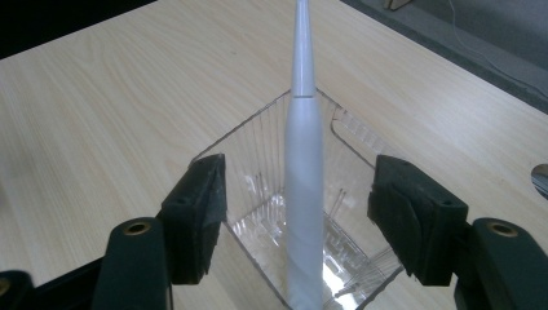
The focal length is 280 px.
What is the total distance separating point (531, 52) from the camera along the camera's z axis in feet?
4.253

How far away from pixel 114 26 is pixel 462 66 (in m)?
1.386

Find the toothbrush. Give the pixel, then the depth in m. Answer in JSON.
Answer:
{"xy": [304, 160], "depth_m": 0.162}

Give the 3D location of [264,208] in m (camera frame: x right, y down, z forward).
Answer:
(-0.008, 0.047, 0.251)

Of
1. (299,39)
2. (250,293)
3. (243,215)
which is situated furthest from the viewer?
(243,215)

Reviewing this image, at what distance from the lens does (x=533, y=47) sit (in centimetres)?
131.4

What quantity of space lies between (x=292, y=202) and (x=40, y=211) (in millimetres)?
239

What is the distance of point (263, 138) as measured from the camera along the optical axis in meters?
0.187

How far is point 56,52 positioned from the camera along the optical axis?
1.239ft

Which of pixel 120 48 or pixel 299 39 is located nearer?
pixel 299 39

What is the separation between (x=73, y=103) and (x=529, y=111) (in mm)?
524

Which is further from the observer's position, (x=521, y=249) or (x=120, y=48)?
(x=120, y=48)

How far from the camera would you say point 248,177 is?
207mm

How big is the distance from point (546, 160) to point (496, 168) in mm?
53

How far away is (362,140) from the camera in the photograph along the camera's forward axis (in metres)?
0.163

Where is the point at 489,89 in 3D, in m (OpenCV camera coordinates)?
(0.261, -0.080, 0.335)

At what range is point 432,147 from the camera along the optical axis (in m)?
0.290

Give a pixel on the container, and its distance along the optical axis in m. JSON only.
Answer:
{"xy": [250, 146], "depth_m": 0.184}

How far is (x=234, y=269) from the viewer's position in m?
0.225
